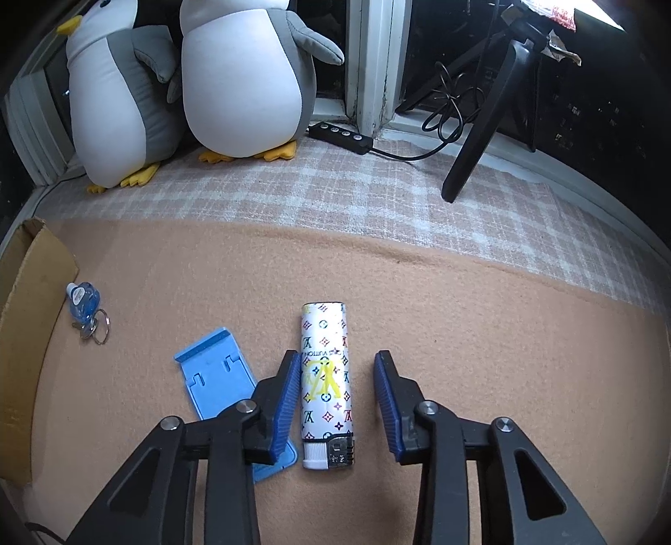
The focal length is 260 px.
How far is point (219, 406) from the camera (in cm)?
11.1
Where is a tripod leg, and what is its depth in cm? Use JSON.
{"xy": [460, 171], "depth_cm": 17.3}
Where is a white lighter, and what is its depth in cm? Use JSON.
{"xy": [327, 432], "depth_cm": 10.1}
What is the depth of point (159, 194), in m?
0.201
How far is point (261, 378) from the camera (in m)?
0.123
